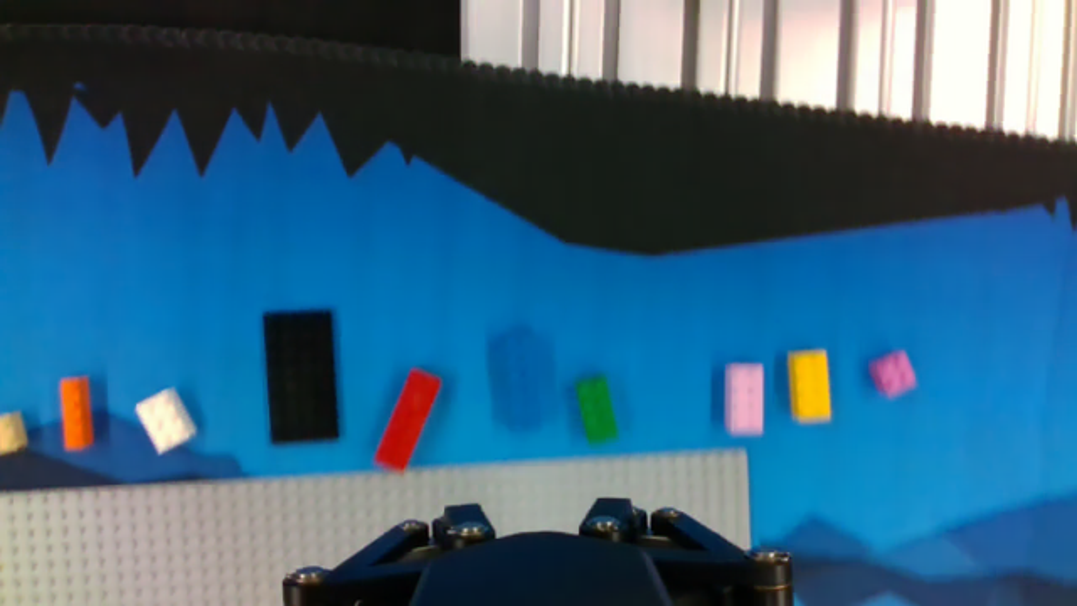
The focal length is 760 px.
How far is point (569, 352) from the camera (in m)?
0.383
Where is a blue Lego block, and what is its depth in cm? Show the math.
Position in the image: (517, 352)
Edge pixels: (519, 327), (524, 429)
Span in the image = √((524 − 519)² + (429 − 327)²) = 102 px
Actual span ≈ 5.2 cm
Depth = focal length × actual span / span in the image = 760 × 5.2 / 102 = 38.7 cm
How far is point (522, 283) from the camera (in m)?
0.379
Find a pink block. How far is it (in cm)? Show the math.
Position in the image: (742, 372)
Edge pixels: (744, 364), (744, 435)
Span in the image = 435 − 364 = 71 px
Actual span ≈ 3.6 cm
Depth = focal length × actual span / span in the image = 760 × 3.6 / 71 = 38.5 cm
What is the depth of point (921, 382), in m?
0.397
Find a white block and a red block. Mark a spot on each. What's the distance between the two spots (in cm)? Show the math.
White block: at (162, 411), depth ≈ 36.0 cm
Red block: at (401, 435), depth ≈ 37.0 cm
Gap in the image plane ≈ 11.1 cm
Depth gap = 37.0 − 36.0 = 1.0 cm
Total distance = √(gap in the image plane² + depth gap²) = √(11.1² + 1.0²) = 11.1 cm
